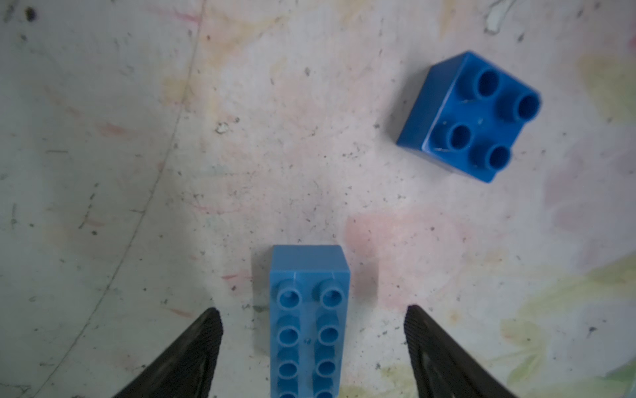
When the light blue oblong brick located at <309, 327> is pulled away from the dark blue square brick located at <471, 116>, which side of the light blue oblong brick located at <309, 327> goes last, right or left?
right
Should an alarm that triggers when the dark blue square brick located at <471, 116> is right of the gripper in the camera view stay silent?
no
